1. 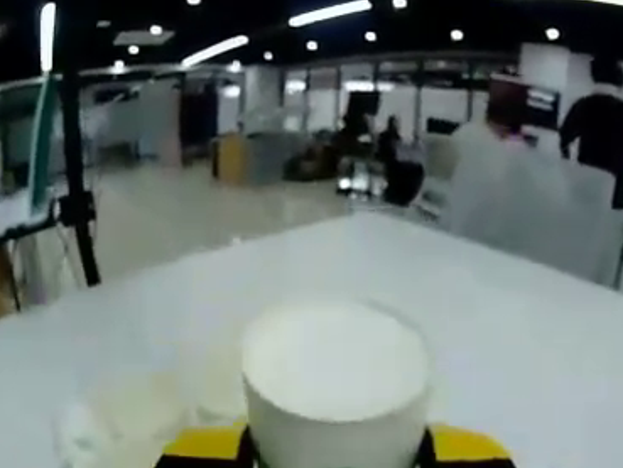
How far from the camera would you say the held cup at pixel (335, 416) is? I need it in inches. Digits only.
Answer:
2.7
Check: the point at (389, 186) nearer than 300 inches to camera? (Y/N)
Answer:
Y
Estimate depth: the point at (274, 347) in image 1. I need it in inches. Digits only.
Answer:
3.5
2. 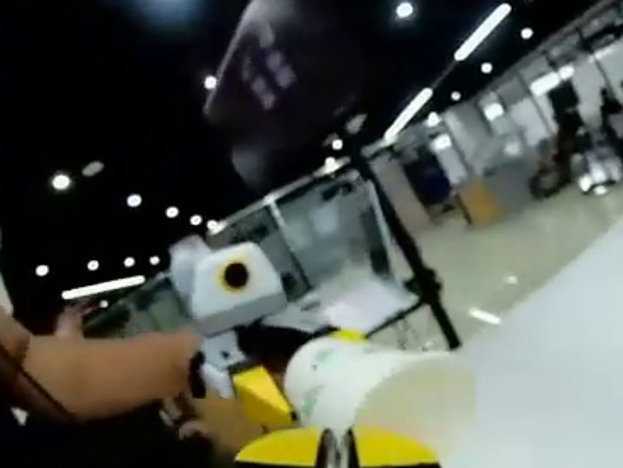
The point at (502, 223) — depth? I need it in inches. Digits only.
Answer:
192.9
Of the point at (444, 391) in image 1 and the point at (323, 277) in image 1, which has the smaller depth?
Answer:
point at (444, 391) in image 1
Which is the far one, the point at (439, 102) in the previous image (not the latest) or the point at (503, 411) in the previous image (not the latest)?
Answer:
point at (439, 102) in the previous image (not the latest)
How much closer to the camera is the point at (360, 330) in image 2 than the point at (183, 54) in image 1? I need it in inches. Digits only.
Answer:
181.6
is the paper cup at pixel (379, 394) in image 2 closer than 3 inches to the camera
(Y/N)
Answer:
N
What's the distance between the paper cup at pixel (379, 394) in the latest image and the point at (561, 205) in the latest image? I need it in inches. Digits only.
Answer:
206.2
